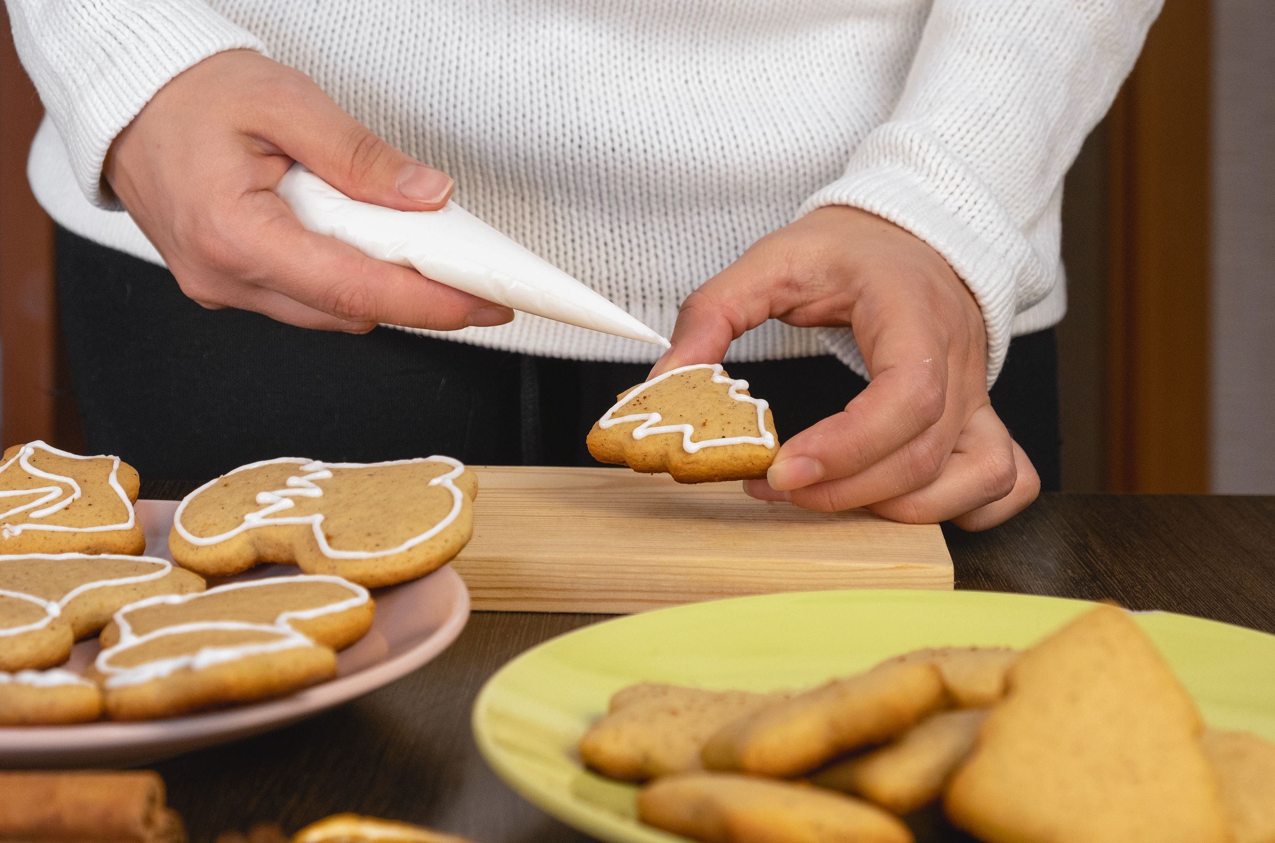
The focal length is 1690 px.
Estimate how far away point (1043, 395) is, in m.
0.77
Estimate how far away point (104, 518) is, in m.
0.53
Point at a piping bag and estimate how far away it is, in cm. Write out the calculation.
Location: (458, 257)
Edges: (278, 184), (665, 341)
Apparent size = √((665 − 278)² + (341 − 184)²) = 418 px
Actual size ≈ 14.0 cm
Distance = focal length × actual size ÷ apparent size = 1690 × 14.0 ÷ 418 = 56.6 cm
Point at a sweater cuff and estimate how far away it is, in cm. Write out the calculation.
Location: (945, 226)
Edges: (863, 142), (1014, 313)
Apparent size = √((1014 − 863)² + (313 − 142)²) = 228 px
Actual size ≈ 8.6 cm
Distance = focal length × actual size ÷ apparent size = 1690 × 8.6 ÷ 228 = 63.7 cm
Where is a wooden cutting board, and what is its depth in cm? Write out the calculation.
Location: (670, 544)
Edges: (474, 536), (949, 555)
Apparent size = √((949 − 474)² + (555 − 536)²) = 475 px
Actual size ≈ 16.1 cm
Distance = focal length × actual size ÷ apparent size = 1690 × 16.1 ÷ 475 = 57.3 cm
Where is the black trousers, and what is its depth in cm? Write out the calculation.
Location: (385, 381)
Edges: (72, 366), (1051, 420)
Apparent size = √((1051 − 72)² + (420 − 366)²) = 980 px
Actual size ≈ 43.2 cm
Distance = focal length × actual size ÷ apparent size = 1690 × 43.2 ÷ 980 = 74.5 cm
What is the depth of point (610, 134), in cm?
69.3
